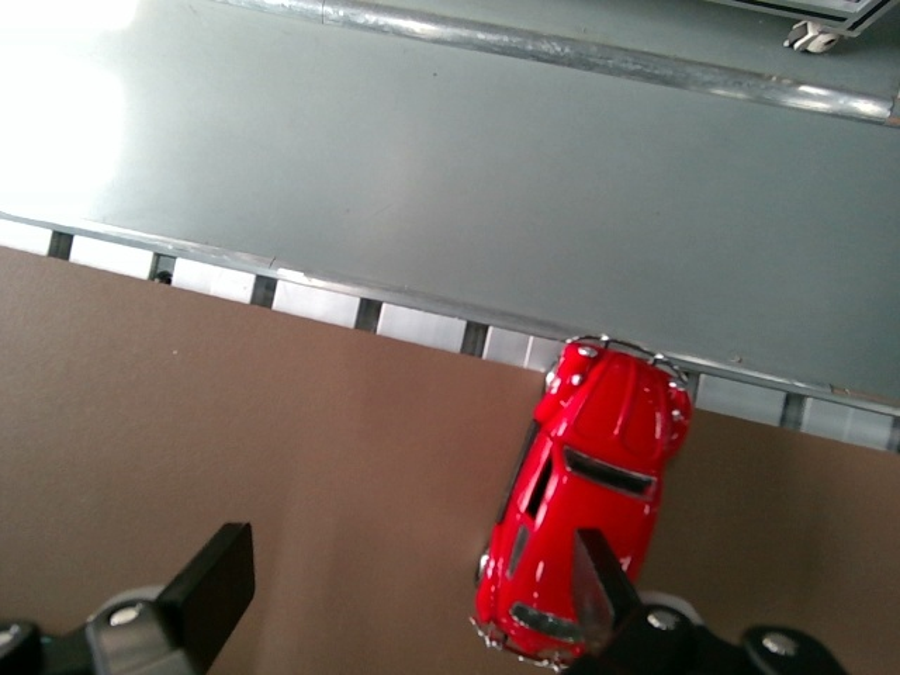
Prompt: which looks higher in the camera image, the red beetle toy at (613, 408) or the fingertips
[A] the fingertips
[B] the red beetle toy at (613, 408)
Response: [B] the red beetle toy at (613, 408)

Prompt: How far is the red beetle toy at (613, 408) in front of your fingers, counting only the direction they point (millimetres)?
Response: 11 mm

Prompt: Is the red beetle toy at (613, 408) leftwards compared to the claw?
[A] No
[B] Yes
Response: [A] No

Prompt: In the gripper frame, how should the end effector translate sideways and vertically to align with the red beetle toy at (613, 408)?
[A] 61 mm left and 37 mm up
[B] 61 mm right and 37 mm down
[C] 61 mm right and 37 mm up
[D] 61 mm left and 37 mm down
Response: [C] 61 mm right and 37 mm up

